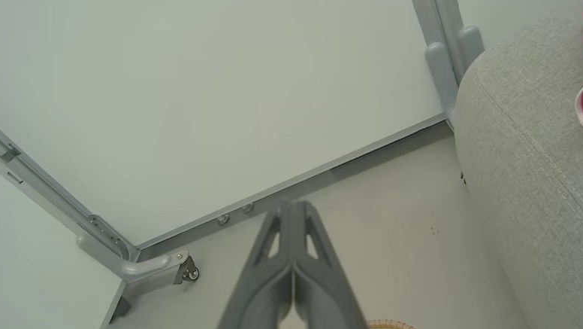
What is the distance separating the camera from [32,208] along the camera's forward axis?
2.818ft

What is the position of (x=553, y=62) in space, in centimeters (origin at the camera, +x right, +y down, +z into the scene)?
(23.9, -9.2, 35.0)

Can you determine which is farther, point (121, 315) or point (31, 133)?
point (121, 315)

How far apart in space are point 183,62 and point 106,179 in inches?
16.38

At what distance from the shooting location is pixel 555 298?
267 mm

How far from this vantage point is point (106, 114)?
88.0 cm

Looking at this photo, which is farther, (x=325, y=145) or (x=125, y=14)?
(x=325, y=145)

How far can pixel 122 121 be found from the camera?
0.890m

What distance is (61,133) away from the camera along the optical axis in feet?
2.993

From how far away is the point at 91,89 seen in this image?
846 mm

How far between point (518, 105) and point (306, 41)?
1.628ft

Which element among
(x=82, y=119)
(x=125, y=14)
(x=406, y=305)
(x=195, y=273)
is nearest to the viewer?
(x=406, y=305)

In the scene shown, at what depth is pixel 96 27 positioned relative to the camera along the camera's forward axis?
2.529 ft

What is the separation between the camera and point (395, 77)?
0.809 meters

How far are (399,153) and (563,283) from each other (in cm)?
70.8

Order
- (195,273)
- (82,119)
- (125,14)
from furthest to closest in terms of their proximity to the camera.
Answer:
(195,273)
(82,119)
(125,14)

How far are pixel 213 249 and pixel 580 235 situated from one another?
932 mm

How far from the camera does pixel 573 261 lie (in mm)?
249

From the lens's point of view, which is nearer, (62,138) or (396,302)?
(396,302)

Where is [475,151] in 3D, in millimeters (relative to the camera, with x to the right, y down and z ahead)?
(203, -14, 415)

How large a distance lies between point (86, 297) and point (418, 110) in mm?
919

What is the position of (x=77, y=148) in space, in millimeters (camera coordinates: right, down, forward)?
(-547, -42, 937)

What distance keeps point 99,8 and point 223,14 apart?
247mm
